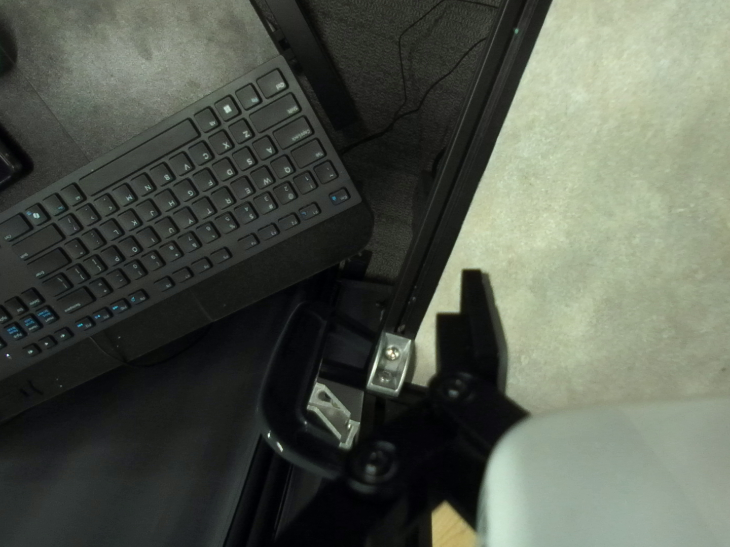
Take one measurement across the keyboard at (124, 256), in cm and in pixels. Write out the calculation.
Actual size ≈ 12.7 cm
Edges: (77, 170), (152, 306)
Size in pixels = √((152 - 77)² + (306 - 170)²) = 155 px
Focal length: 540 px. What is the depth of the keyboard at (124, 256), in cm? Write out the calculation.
Distance = focal length × actual size / size in pixels = 540 × 12.7 / 155 = 44.2 cm
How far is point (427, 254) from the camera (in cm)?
29.9
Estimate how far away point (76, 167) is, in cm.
45.2
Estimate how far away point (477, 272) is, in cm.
14.3
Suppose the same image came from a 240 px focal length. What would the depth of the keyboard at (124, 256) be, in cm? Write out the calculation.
Distance = focal length × actual size / size in pixels = 240 × 12.7 / 155 = 19.7 cm
